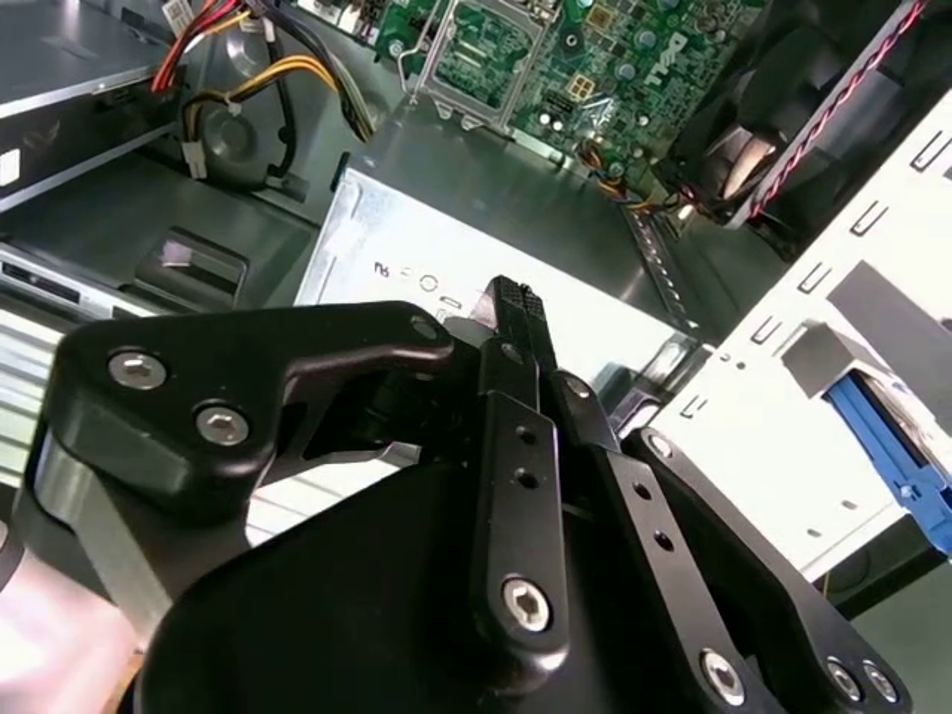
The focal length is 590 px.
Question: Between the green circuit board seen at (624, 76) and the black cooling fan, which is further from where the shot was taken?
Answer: the green circuit board

